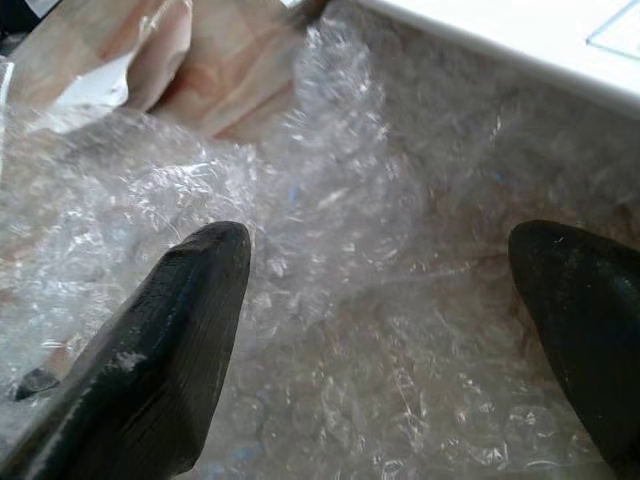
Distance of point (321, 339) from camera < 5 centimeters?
nope
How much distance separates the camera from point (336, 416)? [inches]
3.9 inches
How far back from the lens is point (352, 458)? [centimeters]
9.4 centimeters
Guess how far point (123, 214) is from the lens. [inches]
5.8 inches
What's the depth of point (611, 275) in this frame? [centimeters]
6.6 centimeters
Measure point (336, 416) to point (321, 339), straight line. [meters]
0.019 meters
